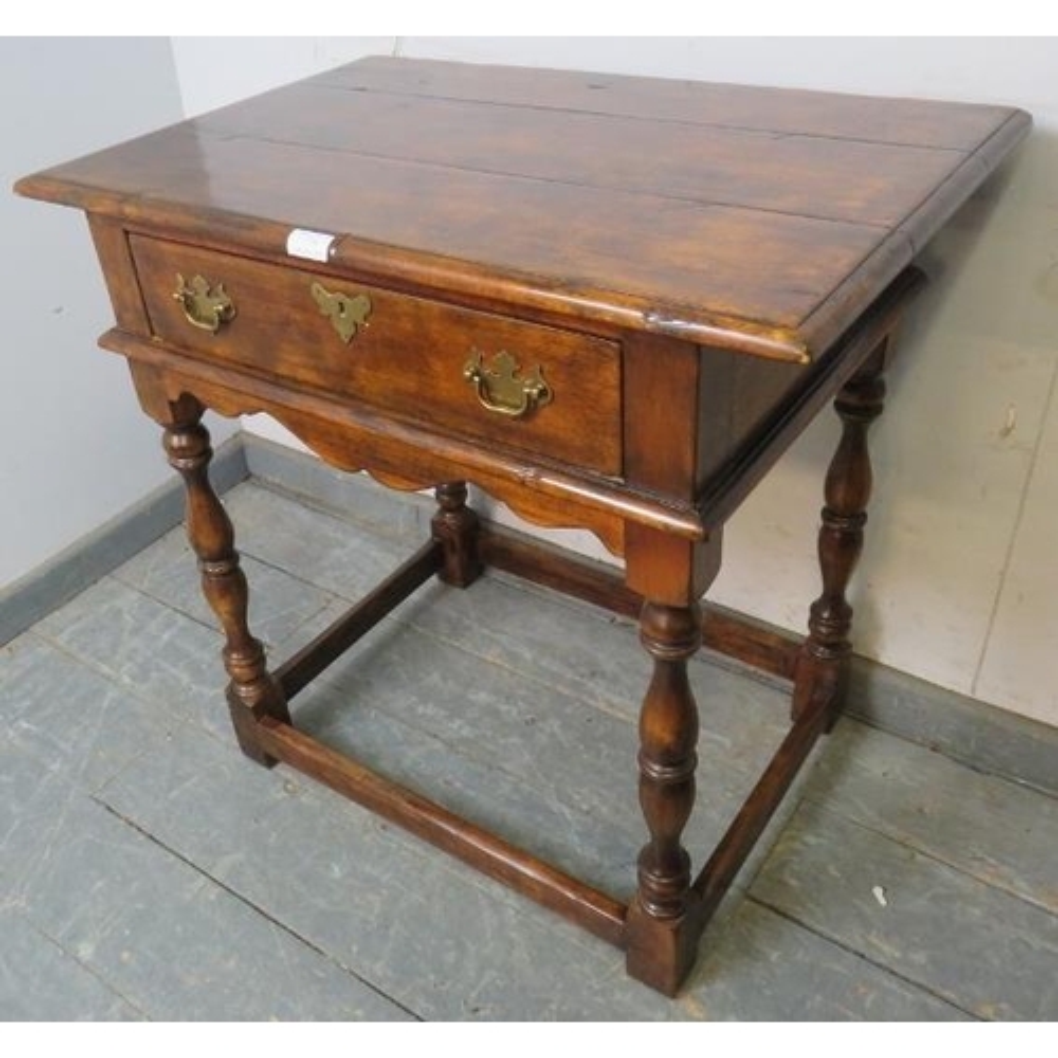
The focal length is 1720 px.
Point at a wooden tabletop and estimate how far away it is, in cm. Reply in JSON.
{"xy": [568, 193], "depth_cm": 146.7}
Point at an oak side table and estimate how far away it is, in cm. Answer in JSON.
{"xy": [534, 365], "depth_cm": 137.9}
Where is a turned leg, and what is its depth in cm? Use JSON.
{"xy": [665, 803], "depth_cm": 159.5}
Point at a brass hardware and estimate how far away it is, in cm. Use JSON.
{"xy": [506, 386], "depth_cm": 140.6}
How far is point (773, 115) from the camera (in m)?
1.627
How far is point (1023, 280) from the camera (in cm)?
167.8
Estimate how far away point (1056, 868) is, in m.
1.841
